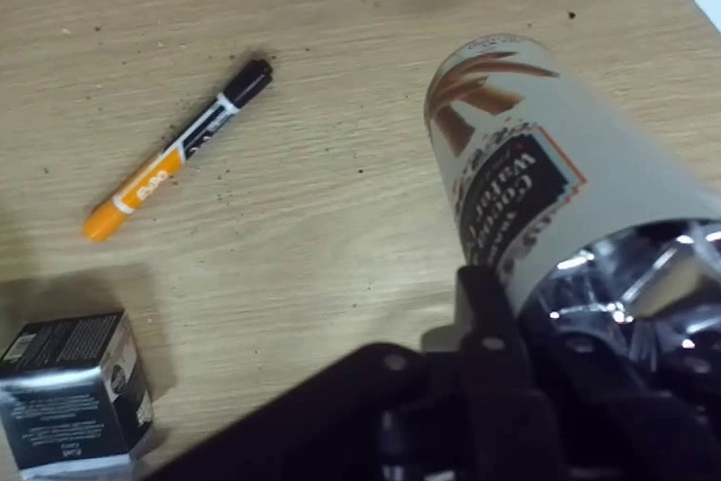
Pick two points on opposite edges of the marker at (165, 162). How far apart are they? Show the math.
Real size ≈ 15.5 cm
Edge pixels: (88, 237), (268, 63)
Size in the image = sqrt((268 - 88)^2 + (237 - 63)^2) = 250 px
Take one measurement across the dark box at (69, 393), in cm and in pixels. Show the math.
Real size ≈ 9.8 cm
Edge pixels: (53, 320), (87, 471)
Size in the image = sqrt((87 - 53)^2 + (471 - 320)^2) = 155 px
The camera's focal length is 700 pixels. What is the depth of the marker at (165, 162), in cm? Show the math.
Distance = focal length * real size / size in the image = 700 * 15.5 / 250 = 43.4 cm
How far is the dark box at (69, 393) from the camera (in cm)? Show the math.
Distance = focal length * real size / size in the image = 700 * 9.8 / 155 = 44.3 cm
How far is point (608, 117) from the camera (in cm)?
19.2
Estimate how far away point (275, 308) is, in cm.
47.9
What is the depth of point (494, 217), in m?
0.177
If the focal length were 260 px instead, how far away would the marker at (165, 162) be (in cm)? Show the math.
Distance = focal length * real size / size in the image = 260 * 15.5 / 250 = 16.1 cm
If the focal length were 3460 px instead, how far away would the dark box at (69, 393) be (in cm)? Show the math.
Distance = focal length * real size / size in the image = 3460 * 9.8 / 155 = 218.8 cm
